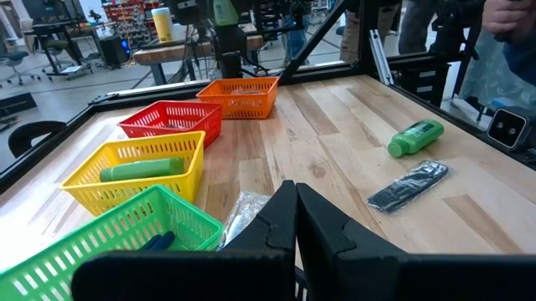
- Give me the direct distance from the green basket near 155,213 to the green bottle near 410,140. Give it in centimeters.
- 38.9 cm
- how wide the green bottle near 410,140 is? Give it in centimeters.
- About 4.0 cm, judging by the image.
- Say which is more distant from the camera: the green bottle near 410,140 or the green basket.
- My answer is the green bottle.
